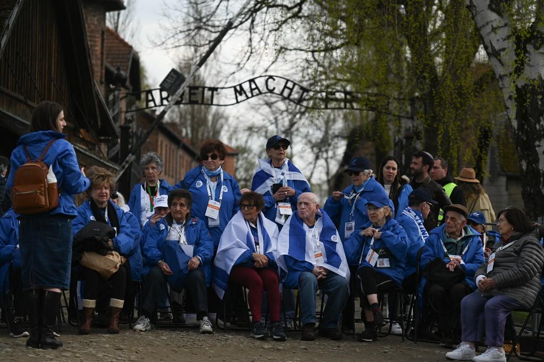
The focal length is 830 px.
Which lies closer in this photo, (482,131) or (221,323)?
(221,323)

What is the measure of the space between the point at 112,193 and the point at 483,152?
1136cm

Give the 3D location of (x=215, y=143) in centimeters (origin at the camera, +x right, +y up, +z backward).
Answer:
(-69, 46, -1019)

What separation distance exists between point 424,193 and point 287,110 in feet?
44.9

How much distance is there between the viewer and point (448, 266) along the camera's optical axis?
898 cm

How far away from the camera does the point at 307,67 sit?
1964cm

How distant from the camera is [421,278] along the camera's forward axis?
9414mm

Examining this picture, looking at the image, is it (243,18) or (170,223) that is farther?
(243,18)

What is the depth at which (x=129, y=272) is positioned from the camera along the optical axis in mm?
9266

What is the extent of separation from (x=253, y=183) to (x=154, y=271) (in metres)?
1.88

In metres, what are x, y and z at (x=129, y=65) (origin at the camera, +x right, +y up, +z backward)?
(-6.42, 5.21, -37.44)

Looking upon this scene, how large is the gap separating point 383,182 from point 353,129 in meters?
16.7

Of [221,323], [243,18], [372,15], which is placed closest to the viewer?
[221,323]

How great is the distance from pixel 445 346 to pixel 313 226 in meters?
2.00

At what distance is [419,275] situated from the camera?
9430mm

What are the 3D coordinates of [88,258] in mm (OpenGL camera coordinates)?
(-1926, -810, -8758)

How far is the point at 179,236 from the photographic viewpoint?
9.55 m

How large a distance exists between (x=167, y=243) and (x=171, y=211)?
1.22 feet

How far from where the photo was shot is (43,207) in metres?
7.15

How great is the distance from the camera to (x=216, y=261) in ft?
31.4

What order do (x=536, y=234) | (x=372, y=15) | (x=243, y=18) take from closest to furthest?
(x=536, y=234), (x=372, y=15), (x=243, y=18)

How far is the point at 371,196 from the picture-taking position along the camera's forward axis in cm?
949

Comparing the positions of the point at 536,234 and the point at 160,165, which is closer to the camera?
the point at 536,234
